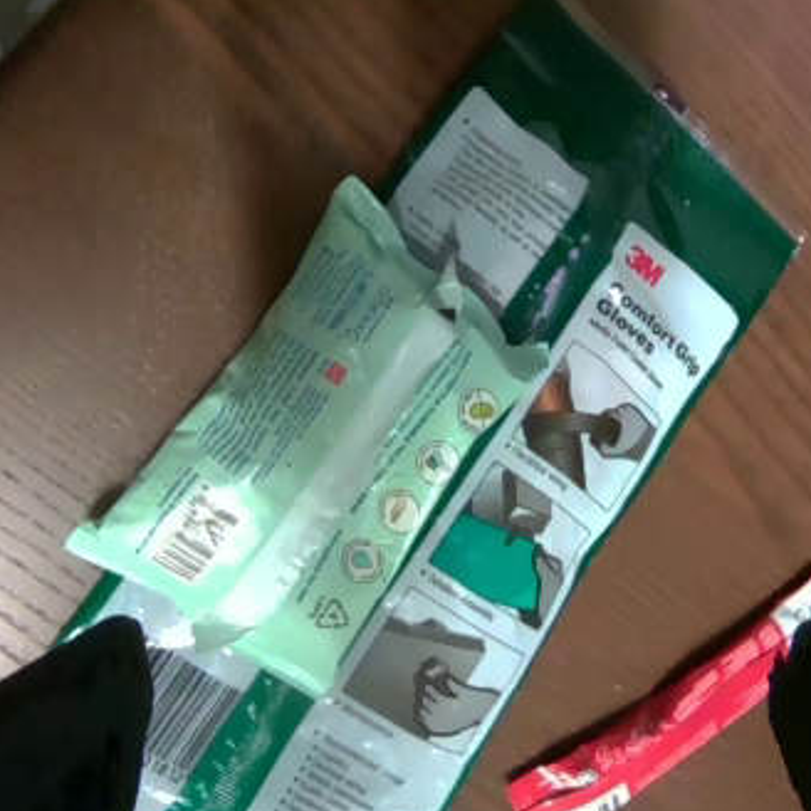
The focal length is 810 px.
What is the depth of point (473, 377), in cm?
23.0
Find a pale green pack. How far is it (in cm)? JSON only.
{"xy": [263, 525], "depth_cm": 21.7}
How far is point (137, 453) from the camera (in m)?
0.24
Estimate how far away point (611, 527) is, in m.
0.29
